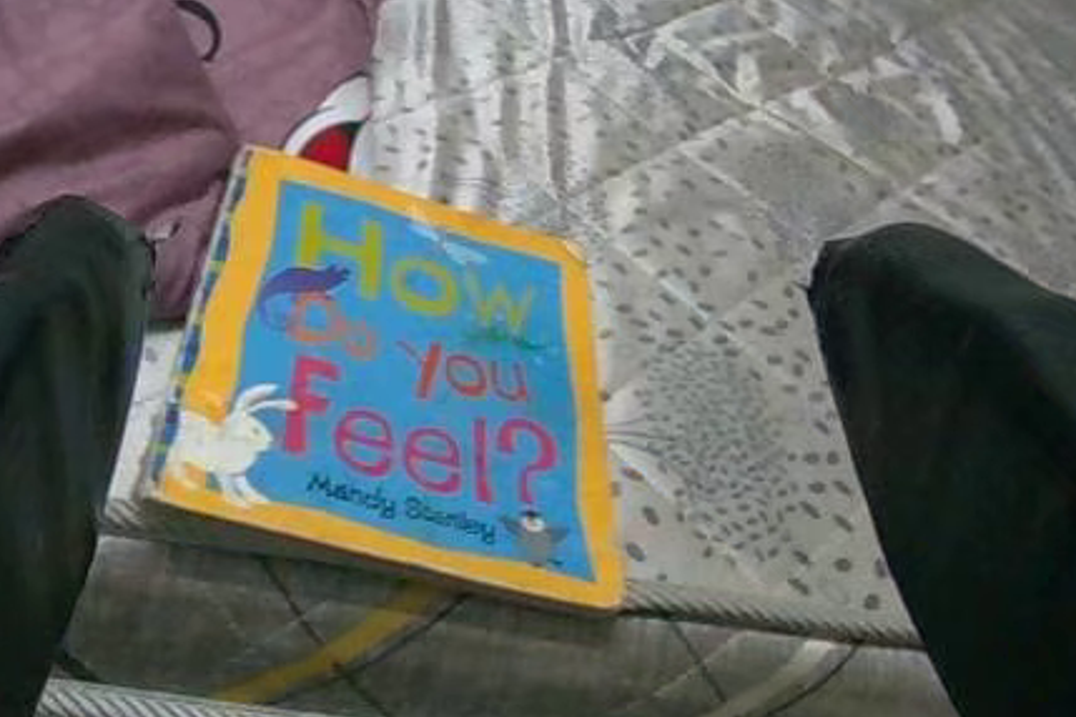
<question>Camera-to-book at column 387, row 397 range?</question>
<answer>14.8 inches</answer>
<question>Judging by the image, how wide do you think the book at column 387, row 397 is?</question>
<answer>6.5 inches</answer>
